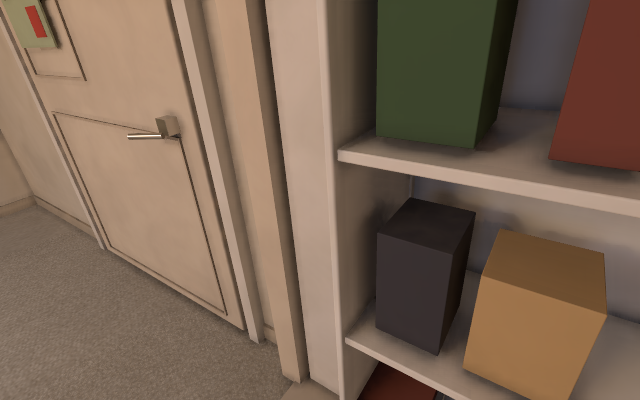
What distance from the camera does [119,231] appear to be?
6.844 feet

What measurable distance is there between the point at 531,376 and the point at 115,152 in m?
1.80

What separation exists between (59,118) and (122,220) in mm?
641

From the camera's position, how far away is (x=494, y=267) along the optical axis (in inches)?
19.19

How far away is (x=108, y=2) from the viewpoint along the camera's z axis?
1.17m

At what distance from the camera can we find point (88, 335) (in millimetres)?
1745

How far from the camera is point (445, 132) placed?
1.371ft

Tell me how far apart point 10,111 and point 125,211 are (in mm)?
1500

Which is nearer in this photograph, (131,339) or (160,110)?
(160,110)

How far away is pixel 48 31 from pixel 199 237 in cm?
108.4

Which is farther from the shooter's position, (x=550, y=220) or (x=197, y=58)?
(x=197, y=58)

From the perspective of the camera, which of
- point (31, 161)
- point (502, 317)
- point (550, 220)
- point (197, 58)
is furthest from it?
point (31, 161)

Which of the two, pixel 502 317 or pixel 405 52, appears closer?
pixel 405 52

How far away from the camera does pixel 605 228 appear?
608mm

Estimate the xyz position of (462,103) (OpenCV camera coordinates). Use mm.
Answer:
(165, -111, 393)

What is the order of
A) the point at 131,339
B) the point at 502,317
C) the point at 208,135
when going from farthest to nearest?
1. the point at 131,339
2. the point at 208,135
3. the point at 502,317

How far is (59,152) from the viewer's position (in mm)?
2080

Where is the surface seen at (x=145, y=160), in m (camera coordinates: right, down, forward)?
(-0.771, -0.174, 1.501)

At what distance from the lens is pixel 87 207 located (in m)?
2.26

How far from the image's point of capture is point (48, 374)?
155.9cm

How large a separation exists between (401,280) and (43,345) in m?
2.00

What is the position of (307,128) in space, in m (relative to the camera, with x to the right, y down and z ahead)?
(-0.032, -0.184, 0.873)

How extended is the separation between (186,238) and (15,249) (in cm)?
185.7
